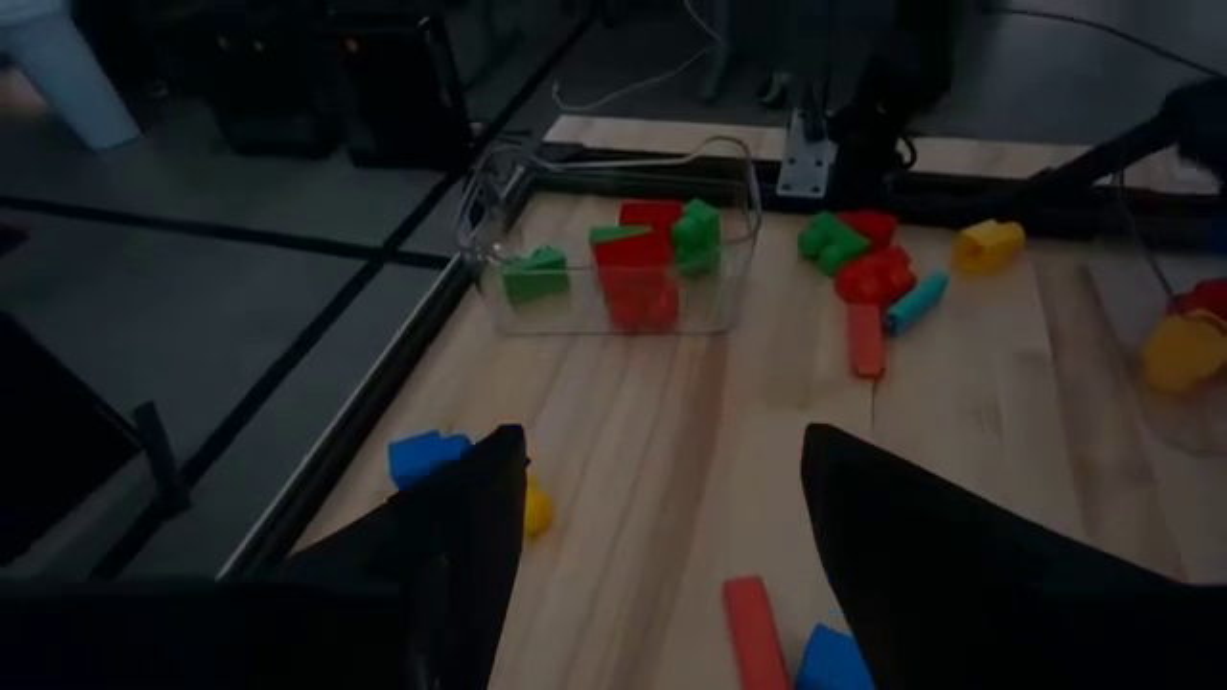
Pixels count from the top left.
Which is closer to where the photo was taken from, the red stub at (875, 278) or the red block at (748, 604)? The red block.
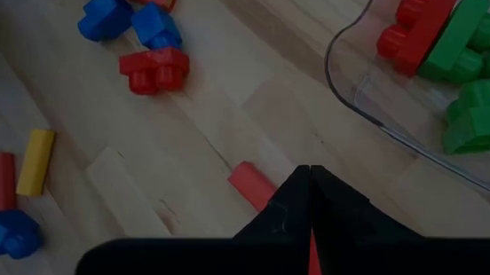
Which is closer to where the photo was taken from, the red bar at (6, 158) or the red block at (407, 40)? The red block.
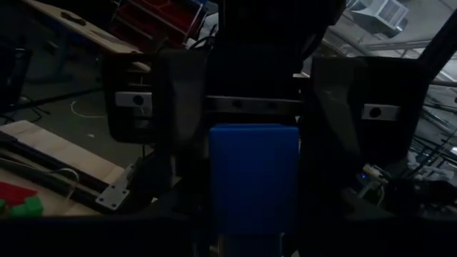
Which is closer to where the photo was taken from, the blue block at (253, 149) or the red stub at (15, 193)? The blue block.
